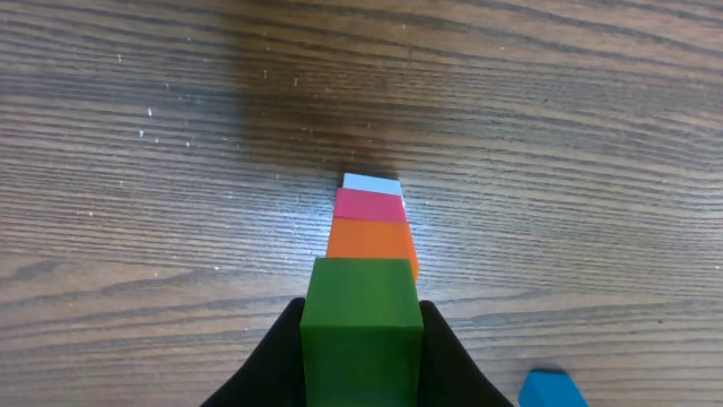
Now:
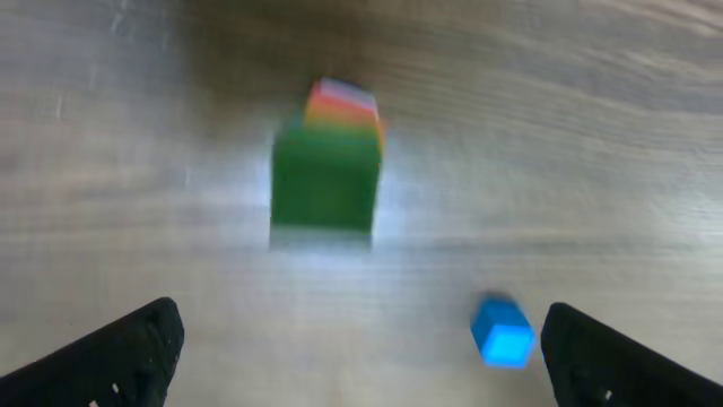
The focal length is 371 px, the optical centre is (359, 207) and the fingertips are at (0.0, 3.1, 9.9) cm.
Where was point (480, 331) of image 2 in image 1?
[529, 405]
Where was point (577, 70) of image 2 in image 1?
[618, 139]
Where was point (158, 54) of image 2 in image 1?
[181, 160]
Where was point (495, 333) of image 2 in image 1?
out of view
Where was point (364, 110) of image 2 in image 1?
[391, 202]
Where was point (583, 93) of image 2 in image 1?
[626, 161]
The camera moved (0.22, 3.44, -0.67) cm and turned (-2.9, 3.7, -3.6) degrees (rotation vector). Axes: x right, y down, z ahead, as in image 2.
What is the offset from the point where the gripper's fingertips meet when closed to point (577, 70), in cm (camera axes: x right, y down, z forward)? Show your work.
Same point in image 1: (618, 139)
Lens distortion: small
Corrected for the turn = (618, 139) rotated by (2.9, -3.7, 3.6) degrees = (590, 138)
Parallax in y = 138 − 70 = 68 px
Pixels from centre = 138 − 207 = -69 px
Depth = (focal length × move down − pixels from centre × move ahead) / parallax = (371 × 3.44 − (-69) × (-0.67)) / 68 = (1276.24 − 46.23) / 68 = 1230.01 / 68 = 18.1 cm
Right of the camera = (x − centre x) × depth / focal length = (577 − 359) × 18.1 / 371 = 10.6 cm
Down from the camera = (y − centre y) × depth / focal length = (70 − 207) × 18.1 / 371 = -6.7 cm
Offset = (right, down, depth) − fingertips = (10.6, -6.7, 18.1) − (0.0, 3.1, 9.9) = (10.6, -9.8, 8.2) cm
Between the fingers? no
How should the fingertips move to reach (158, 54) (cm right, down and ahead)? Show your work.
Same point in image 1: (181, 160)
Lens distortion: small
Corrected for the turn = (181, 160) rotated by (2.9, -3.7, 3.6) degrees = (153, 126)
Parallax in y = 126 − 54 = 72 px
Pixels from centre = 126 − 207 = -81 px
Depth = (focal length × move down − pixels from centre × move ahead) / parallax = (371 × 3.44 − (-81) × (-0.67)) / 72 = (1276.24 − 54.27) / 72 = 1221.97 / 72 = 17.0 cm
Right of the camera = (x − centre x) × depth / focal length = (158 − 359) × 17.0 / 371 = -9.2 cm
Down from the camera = (y − centre y) × depth / focal length = (54 − 207) × 17.0 / 371 = -7.0 cm
Offset = (right, down, depth) − fingertips = (-9.2, -7.0, 17.0) − (0.0, 3.1, 9.9) = (-9.2, -10.1, 7.1) cm
Between the fingers? no
